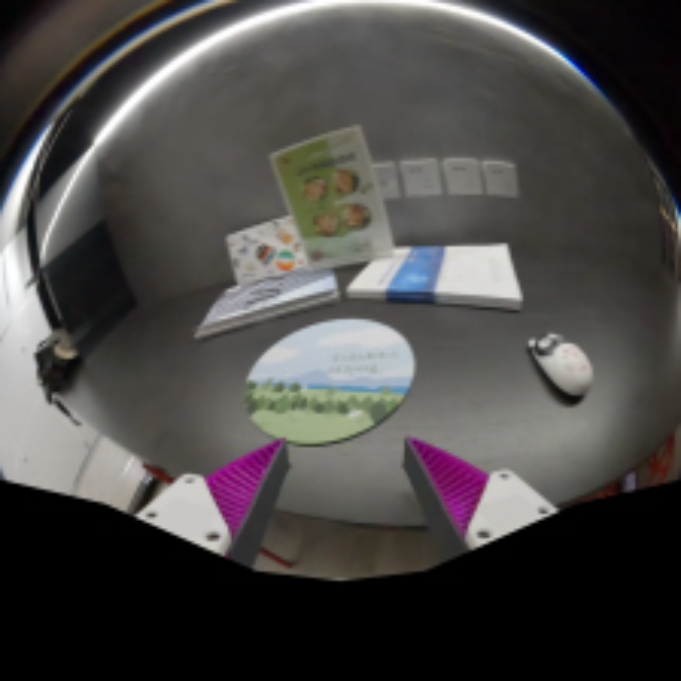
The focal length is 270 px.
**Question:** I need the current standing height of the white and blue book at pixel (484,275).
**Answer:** 3.5 cm

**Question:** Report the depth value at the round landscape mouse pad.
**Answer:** 30.8 cm

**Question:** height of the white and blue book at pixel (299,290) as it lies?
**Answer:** 2.5 cm

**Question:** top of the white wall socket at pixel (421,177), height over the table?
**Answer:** 23.5 cm

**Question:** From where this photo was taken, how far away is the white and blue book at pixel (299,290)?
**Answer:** 54.3 cm

